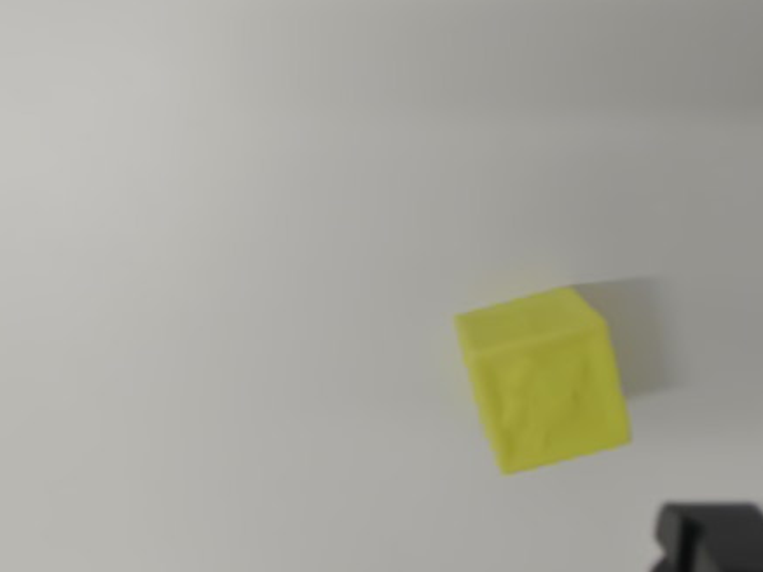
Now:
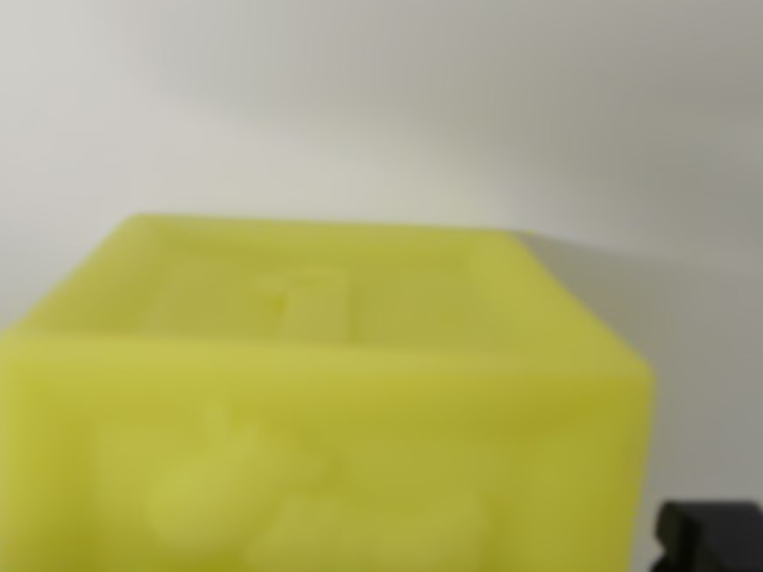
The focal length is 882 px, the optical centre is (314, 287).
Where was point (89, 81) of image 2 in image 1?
[435, 281]
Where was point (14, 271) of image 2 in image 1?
[427, 340]
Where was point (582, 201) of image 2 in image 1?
[586, 268]
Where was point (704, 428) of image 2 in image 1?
[648, 321]
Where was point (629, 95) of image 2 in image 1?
[588, 236]
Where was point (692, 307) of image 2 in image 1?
[630, 287]
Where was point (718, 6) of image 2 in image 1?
[604, 205]
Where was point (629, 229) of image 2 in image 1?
[602, 271]
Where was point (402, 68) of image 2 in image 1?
[521, 250]
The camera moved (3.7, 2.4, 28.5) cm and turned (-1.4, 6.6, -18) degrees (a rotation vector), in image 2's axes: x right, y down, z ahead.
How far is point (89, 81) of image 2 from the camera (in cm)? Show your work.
Match in image 1: (435, 281)
Lens distortion: small
Without the rotation = (435, 281) rotated by (1.4, -6.6, 18) degrees = (334, 282)
Shift in x = 334 − 89 = 245 px
Pixels from centre = 334 − 314 = 20 px
Depth = (focal length × move right − pixels from centre × move ahead) / shift = (882 × 3.7 − 20 × 28.5) / 245 = (3263.4 − 570) / 245 = 2693.4 / 245 = 11.0 cm
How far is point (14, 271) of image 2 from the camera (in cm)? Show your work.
Match in image 1: (427, 340)
Lens distortion: small
Without the rotation = (427, 340) rotated by (1.4, -6.6, 18) degrees = (308, 335)
Shift in x = 308 − 14 = 294 px
Pixels from centre = 308 − 314 = -6 px
Depth = (focal length × move right − pixels from centre × move ahead) / shift = (882 × 3.7 − (-6) × 28.5) / 294 = (3263.4 − (-171)) / 294 = 3434.4 / 294 = 11.7 cm
